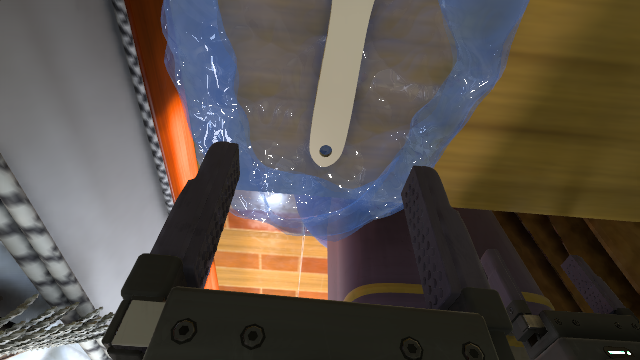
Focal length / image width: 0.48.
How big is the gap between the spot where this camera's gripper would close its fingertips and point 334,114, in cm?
10.0

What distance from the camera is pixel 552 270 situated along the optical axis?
625mm

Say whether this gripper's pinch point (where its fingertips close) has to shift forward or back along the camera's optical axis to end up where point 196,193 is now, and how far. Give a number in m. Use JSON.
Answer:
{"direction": "back", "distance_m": 0.031}

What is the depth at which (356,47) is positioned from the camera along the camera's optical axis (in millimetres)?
189

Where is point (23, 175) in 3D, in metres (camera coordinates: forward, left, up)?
(0.258, 0.240, 0.004)

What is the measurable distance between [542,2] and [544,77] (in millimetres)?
50

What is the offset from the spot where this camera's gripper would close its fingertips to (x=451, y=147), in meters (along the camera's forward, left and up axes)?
(0.124, -0.103, 0.022)

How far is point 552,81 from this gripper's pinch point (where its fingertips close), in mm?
195

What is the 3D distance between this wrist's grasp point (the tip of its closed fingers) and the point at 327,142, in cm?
11.0

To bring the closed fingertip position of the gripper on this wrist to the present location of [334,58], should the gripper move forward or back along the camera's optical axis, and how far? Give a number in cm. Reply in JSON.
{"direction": "forward", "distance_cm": 6.4}

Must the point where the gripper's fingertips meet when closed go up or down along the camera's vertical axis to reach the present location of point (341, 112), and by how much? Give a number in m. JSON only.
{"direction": "up", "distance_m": 0.042}

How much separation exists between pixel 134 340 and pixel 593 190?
0.353m

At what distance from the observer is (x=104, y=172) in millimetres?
361

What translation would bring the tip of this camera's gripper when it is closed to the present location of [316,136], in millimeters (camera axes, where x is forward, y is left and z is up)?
(104, 4, 28)

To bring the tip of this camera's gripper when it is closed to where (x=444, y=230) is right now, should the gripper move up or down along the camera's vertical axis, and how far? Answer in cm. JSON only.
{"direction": "down", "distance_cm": 2.0}

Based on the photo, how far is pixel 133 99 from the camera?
1.345 ft

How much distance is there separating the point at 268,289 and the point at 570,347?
1.098m

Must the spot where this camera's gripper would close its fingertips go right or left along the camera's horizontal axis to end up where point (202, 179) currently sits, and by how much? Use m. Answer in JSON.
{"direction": "left", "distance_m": 0.040}

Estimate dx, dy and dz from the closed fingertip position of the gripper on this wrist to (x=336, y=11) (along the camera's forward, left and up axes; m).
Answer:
(0.045, -0.007, 0.089)

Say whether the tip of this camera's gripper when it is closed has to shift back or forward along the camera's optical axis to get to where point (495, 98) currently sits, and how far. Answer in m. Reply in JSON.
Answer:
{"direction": "forward", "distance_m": 0.099}
